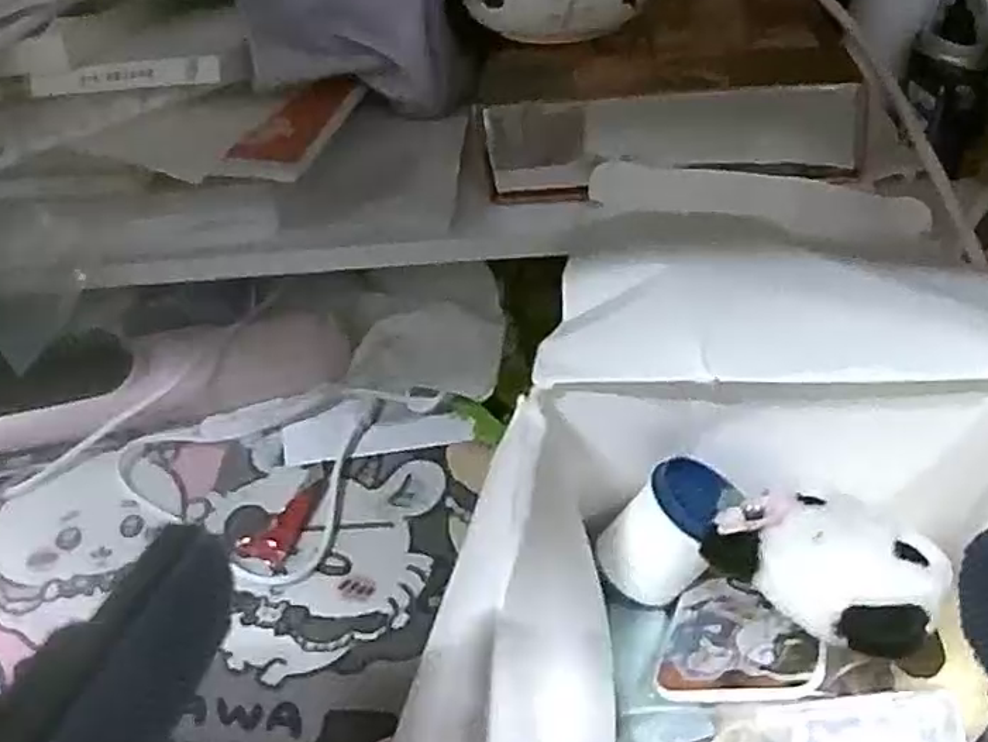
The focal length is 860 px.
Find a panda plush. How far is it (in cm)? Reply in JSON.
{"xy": [846, 569], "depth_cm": 18.9}
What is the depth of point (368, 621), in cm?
30.1
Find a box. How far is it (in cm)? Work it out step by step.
Position in the image: (727, 72)
Edge pixels: (480, 81), (849, 56)
Size in the image = sqrt((849 - 480)^2 + (81 - 56)^2) = 370 px
Real size: about 15.9 cm
Distance from the camera = focal length * real size / size in the image = 860 * 15.9 / 370 = 37.0 cm
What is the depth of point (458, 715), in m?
0.153
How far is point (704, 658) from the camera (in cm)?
20.0
